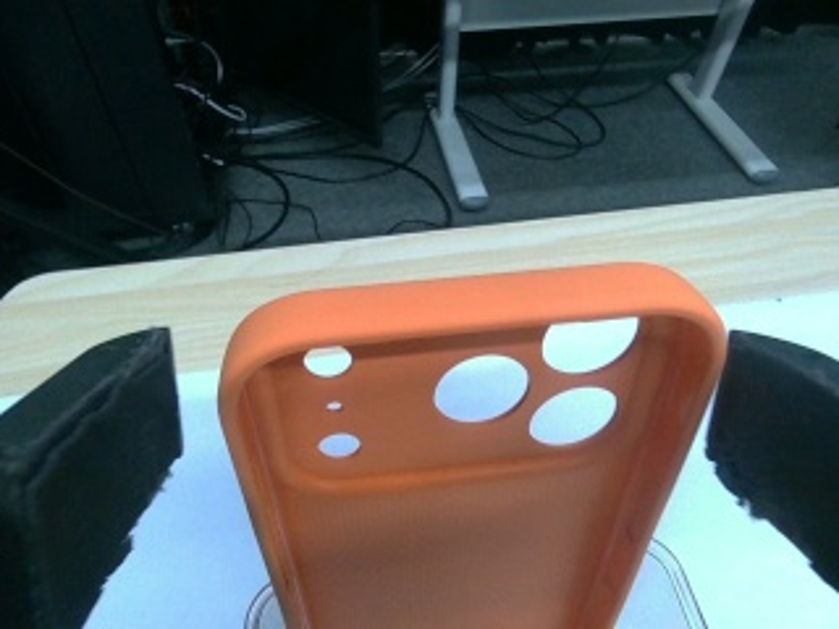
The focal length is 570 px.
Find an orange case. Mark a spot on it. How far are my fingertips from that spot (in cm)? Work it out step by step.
Where the fingertips would meet: at (442, 353), depth ≈ 11.4 cm
Orange case: at (465, 528), depth ≈ 11.7 cm
Ahead = object depth - fingertip depth = 11.7 - 11.4 = 0.3 cm
Right of the fingertips ≈ 0.5 cm
Down from the fingertips ≈ 3.6 cm
Total distance = sqrt(ahead^2 + right^2 + down^2) = sqrt(0.3^2 + 0.5^2 + 3.6^2) = 3.6 cm
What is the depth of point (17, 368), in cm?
28.4
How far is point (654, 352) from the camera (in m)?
0.093
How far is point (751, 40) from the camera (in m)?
1.863
